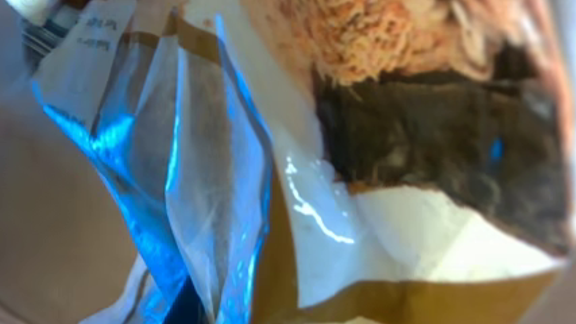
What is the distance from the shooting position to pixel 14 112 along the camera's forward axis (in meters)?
0.192

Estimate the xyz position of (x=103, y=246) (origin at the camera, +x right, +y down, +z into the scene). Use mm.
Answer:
(-105, 48, 241)

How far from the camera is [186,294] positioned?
0.260 ft

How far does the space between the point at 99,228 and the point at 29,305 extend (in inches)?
3.49

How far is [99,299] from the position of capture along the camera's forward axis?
10.43 inches

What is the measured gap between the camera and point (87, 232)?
235mm

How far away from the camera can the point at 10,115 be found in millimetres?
193

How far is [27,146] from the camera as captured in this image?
8.00 inches

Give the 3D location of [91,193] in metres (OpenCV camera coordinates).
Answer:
(-0.103, 0.017, 0.221)

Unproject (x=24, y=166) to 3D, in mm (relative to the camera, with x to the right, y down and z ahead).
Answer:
(-133, 3, 210)

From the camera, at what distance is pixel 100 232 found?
235mm

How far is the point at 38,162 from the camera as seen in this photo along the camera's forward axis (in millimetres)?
209

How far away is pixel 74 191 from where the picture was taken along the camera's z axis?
21.9cm
